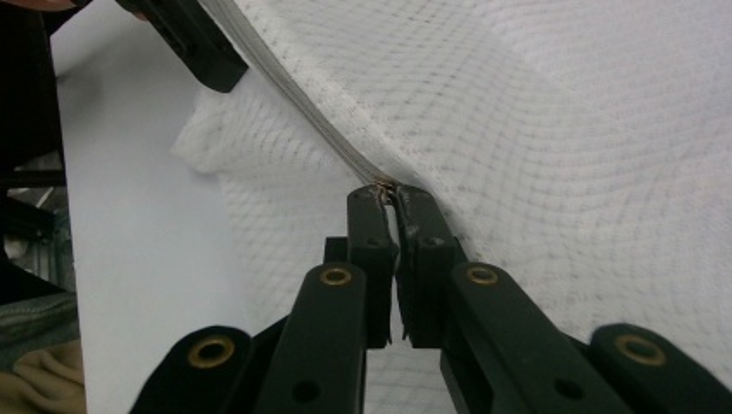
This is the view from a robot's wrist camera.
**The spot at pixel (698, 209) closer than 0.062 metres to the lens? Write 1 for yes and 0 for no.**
0

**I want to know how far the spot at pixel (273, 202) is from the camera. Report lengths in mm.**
approx. 169 millimetres

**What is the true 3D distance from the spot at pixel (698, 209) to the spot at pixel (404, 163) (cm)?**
approx. 9.7 centimetres

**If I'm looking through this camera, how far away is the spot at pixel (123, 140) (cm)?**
approx. 22.8 centimetres

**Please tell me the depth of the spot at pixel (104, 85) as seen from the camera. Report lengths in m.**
approx. 0.258 metres

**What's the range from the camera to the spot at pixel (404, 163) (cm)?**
approx. 10.3 centimetres

